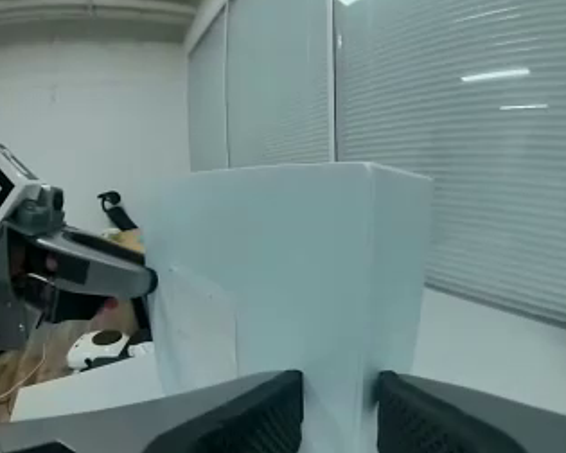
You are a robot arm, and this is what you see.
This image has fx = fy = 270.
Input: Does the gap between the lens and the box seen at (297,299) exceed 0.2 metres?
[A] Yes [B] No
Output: [B]
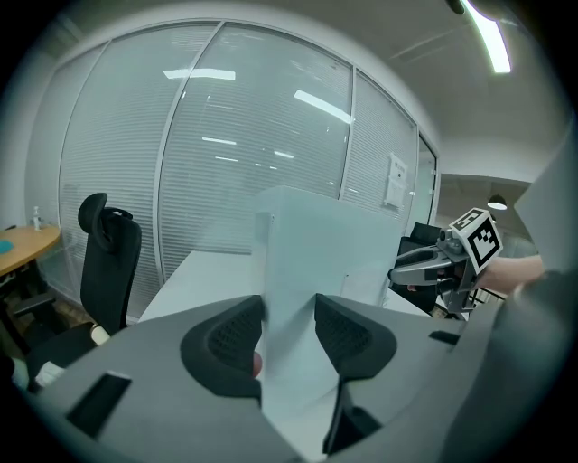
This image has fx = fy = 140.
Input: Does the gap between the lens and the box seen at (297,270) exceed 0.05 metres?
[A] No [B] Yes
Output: [B]
